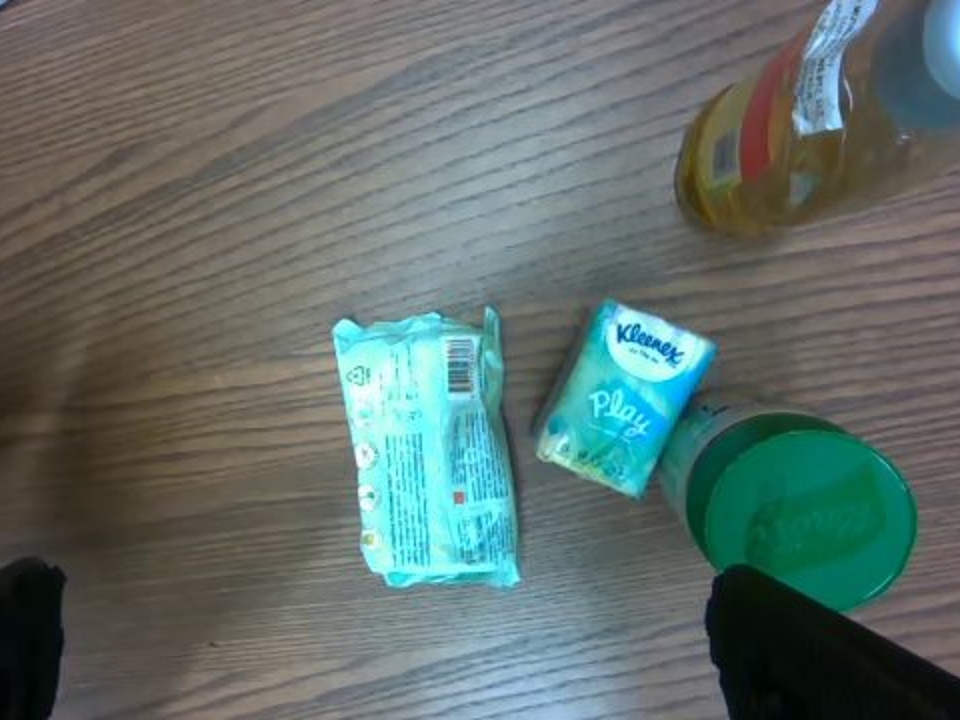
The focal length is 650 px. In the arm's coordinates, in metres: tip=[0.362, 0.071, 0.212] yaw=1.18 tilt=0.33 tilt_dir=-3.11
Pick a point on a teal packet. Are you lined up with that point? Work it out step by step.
Teal packet: at (421, 363)
Going straight down, the gripper lands at: (464, 381)
Error right in the picture ≈ -0.020 m
Error up in the picture ≈ 0.007 m
Picture right, in the arm's axes = (cos(yaw), sin(yaw)) = (cos(1.18), sin(1.18)) = (0.381, 0.925)
Picture up, in the arm's axes = (-sin(yaw), cos(yaw)) = (-0.925, 0.381)
Move = error right * picture right + error up * picture up = -0.020 * (0.381, 0.925) + 0.007 * (-0.925, 0.381) = (-0.014, -0.016) m
New position = tip + move = (0.362, 0.071) + (-0.014, -0.016) = (0.348, 0.055) m
Length of the move = sqrt((-0.014)^2 + (-0.016)^2) = 0.021 m
Lined up (within 0.02 m)? 0.021 >= 0.02, so no
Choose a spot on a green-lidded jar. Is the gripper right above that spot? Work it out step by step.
Green-lidded jar: at (791, 499)
Going straight down, the gripper lands at: (464, 381)
Error right in the picture ≈ 0.112 m
Error up in the picture ≈ -0.027 m
Picture right, in the arm's axes = (cos(yaw), sin(yaw)) = (cos(1.18), sin(1.18)) = (0.381, 0.925)
Picture up, in the arm's axes = (-sin(yaw), cos(yaw)) = (-0.925, 0.381)
Move = error right * picture right + error up * picture up = 0.112 * (0.381, 0.925) + (-0.027) * (-0.925, 0.381) = (0.068, 0.093) m
New position = tip + move = (0.362, 0.071) + (0.068, 0.093) = (0.430, 0.164) m
Length of the move = sqrt(0.068^2 + 0.093^2) = 0.115 m
Lined up (within 0.02 m)? 0.115 >= 0.02, so no
